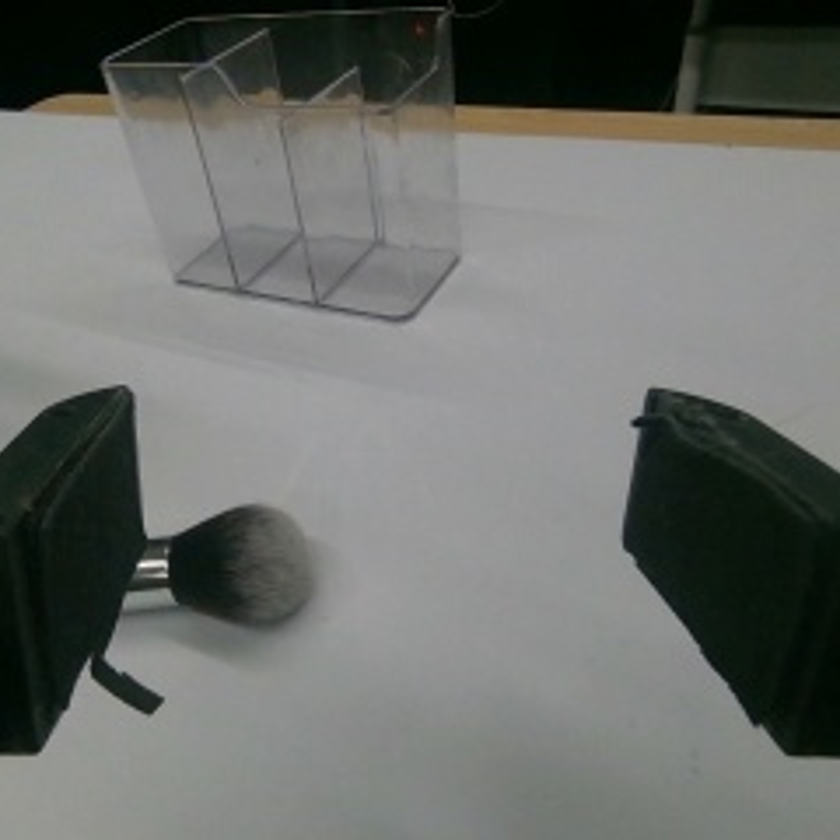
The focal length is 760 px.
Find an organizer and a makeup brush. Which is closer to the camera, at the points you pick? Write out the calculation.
Organizer: at (285, 110), depth ≈ 26.5 cm
Makeup brush: at (229, 568), depth ≈ 19.5 cm
Comparison: 19.5 < 26.5
Closer to the camera: makeup brush
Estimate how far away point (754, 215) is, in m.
0.327
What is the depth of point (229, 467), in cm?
25.9
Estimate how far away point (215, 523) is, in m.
0.204
